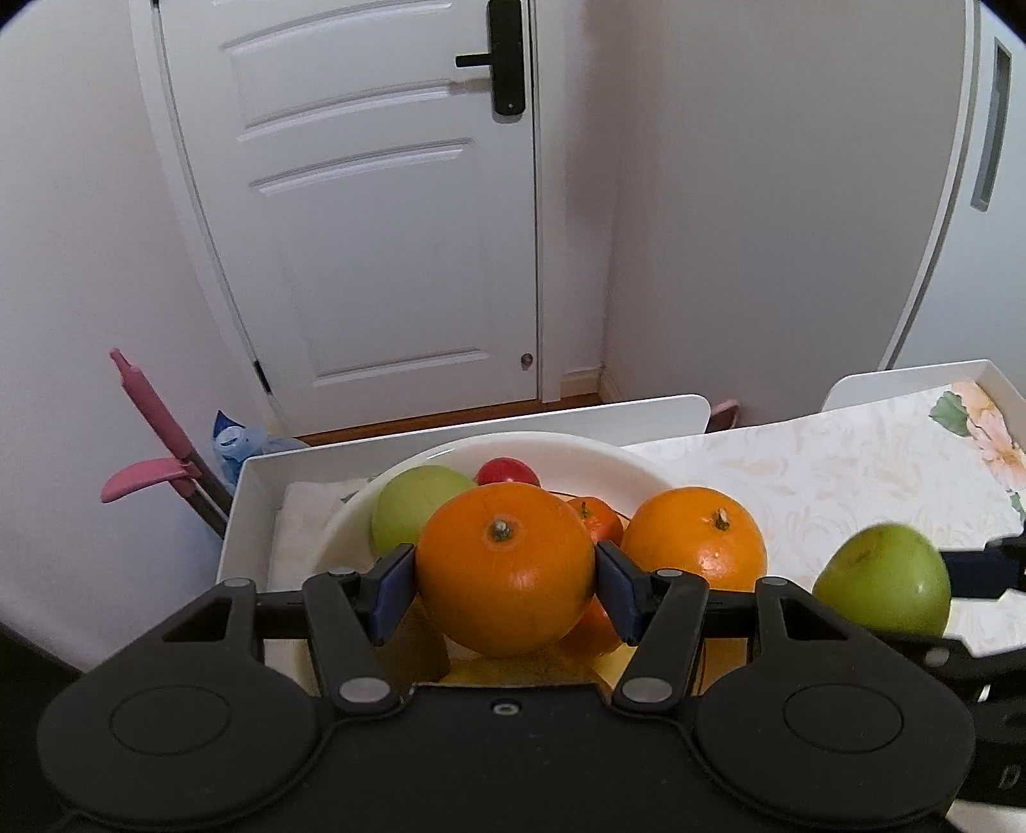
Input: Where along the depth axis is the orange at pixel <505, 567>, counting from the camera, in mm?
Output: 121 mm
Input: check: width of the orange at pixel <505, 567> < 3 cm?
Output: No
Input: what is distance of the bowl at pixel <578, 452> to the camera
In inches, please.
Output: 9.5 in
